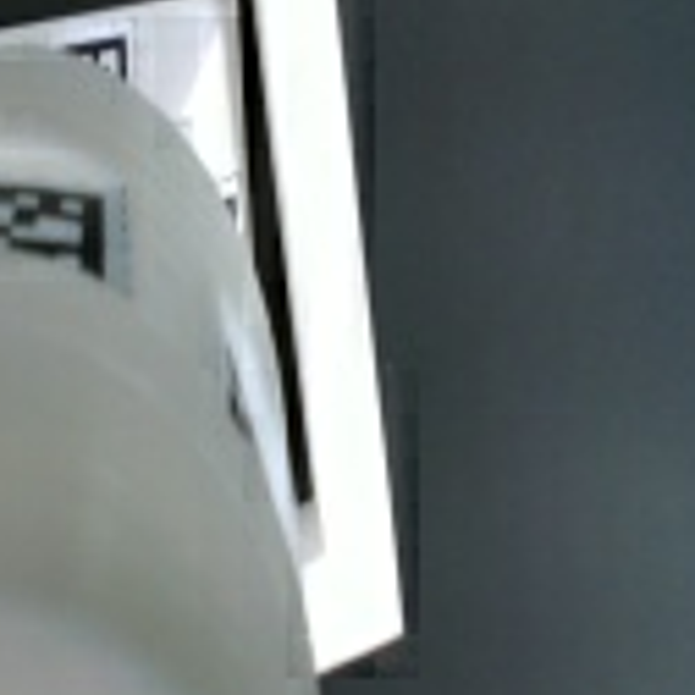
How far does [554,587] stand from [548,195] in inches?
2.94

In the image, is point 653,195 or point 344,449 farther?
point 653,195

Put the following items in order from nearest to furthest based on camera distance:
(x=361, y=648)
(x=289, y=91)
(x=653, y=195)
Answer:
1. (x=289, y=91)
2. (x=361, y=648)
3. (x=653, y=195)

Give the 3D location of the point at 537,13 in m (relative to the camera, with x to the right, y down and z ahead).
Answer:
(0.057, -0.057, 0.277)

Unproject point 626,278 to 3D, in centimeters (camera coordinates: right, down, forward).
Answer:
(8.8, -1.2, 29.2)

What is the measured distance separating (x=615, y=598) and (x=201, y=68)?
0.171 metres

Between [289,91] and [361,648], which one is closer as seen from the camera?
[289,91]

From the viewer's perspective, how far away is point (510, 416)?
11.48 inches

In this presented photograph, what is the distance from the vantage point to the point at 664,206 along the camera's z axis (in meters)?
0.291

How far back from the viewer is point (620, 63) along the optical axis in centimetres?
28.3

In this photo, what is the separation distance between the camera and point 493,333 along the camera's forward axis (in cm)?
28.7

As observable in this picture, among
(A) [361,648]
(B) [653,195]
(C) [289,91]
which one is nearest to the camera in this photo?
(C) [289,91]

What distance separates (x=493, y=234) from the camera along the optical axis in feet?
0.928

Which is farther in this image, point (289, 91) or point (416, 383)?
point (416, 383)

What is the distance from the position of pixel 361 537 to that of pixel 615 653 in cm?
10.5

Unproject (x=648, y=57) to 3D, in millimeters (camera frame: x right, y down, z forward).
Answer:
(92, -50, 284)

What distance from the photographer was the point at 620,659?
30.9cm

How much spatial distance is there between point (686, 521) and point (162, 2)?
0.647 ft

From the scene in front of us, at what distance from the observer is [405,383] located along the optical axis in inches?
11.18

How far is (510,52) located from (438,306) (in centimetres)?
4.8

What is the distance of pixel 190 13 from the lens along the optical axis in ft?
0.813

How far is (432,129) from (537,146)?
0.033 m

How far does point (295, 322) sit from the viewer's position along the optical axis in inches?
9.69
